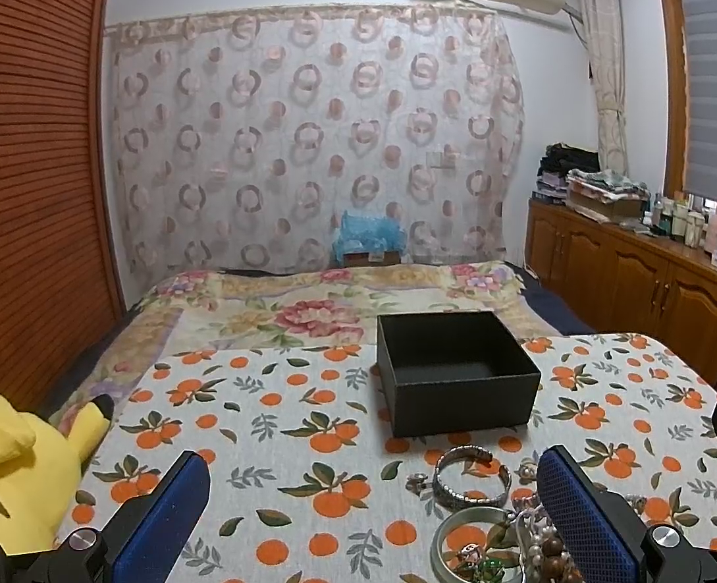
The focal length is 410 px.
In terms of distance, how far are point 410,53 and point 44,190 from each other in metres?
1.883

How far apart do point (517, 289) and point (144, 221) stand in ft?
6.406

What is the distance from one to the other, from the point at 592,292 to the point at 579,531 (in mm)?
1985

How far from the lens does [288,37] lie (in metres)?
1.843

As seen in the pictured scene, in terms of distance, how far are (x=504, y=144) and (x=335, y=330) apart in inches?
64.97

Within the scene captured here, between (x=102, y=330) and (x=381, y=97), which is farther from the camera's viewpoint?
(x=381, y=97)

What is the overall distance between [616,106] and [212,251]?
2.411m

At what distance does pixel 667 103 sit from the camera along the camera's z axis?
4.793 ft

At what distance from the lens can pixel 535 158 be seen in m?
2.205

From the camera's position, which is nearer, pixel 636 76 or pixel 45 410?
pixel 45 410

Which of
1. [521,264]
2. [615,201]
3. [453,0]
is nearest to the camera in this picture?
[615,201]

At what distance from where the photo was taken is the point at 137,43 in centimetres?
170.1

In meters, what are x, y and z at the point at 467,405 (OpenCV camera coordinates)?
(0.090, 0.093, 0.317)

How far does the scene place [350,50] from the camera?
1.912m

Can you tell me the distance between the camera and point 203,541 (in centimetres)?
22.4

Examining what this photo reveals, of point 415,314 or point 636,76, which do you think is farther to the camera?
point 636,76

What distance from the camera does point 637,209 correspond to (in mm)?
1615

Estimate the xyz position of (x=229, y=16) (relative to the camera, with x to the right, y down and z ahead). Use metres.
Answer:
(-0.701, -1.509, 1.751)

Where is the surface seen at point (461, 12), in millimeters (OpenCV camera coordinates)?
(554, -1609, 1858)

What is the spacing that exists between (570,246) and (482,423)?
1.919 meters

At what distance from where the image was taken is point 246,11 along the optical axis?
1.755m

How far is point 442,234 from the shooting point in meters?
2.278

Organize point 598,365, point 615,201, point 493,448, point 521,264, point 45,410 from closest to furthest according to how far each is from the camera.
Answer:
point 493,448
point 598,365
point 45,410
point 615,201
point 521,264
